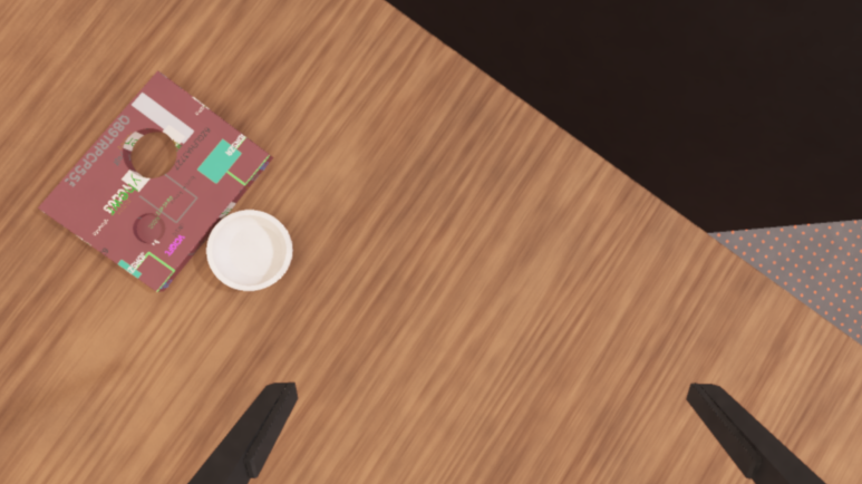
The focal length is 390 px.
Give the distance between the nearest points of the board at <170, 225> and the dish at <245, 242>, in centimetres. 0.6
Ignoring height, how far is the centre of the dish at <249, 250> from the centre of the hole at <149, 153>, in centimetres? 10.1
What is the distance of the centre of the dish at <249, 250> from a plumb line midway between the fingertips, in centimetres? 14.5
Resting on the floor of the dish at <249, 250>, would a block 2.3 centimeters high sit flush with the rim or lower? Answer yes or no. No
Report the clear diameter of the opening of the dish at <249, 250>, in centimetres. 5.2
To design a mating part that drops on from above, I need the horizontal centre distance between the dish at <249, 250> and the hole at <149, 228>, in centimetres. 7.4
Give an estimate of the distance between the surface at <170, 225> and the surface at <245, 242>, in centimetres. 5.2
